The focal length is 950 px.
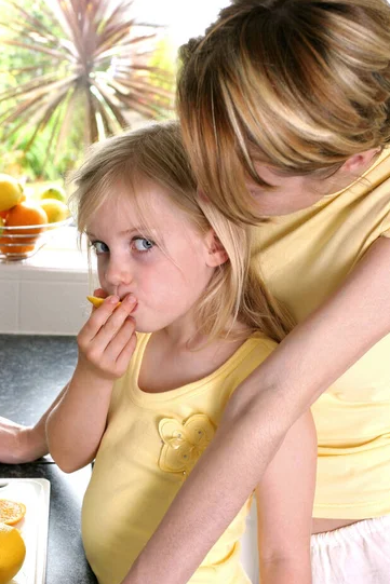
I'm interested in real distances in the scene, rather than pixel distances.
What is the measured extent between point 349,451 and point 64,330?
3.63ft

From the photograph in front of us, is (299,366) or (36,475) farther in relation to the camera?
(36,475)

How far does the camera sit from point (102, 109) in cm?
246

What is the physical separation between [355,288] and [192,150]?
0.80 ft

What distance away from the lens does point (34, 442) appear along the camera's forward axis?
60.4 inches

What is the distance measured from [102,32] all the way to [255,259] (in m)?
1.30

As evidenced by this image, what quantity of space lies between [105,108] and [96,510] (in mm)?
1445

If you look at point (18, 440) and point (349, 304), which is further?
point (18, 440)

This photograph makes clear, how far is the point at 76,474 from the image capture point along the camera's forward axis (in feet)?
4.94

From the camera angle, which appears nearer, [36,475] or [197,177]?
[197,177]

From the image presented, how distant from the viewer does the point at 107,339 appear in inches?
47.7

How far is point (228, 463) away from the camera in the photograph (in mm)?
1040

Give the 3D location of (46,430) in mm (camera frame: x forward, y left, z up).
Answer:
(1363, 212, -198)

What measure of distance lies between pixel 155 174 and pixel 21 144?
1.36 m

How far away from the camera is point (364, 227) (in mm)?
1216

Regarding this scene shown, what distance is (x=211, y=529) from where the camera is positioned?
3.39 ft

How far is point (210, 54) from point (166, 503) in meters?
0.55

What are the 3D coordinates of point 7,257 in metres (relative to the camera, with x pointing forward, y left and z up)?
(2.25, 0.44, 0.08)

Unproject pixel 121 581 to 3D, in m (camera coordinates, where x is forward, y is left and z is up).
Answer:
(1.13, 0.09, -0.35)

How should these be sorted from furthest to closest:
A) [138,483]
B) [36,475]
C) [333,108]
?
[36,475], [138,483], [333,108]

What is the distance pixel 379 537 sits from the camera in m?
1.29

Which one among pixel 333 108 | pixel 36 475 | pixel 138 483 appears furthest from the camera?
pixel 36 475

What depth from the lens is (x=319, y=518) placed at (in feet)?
4.30
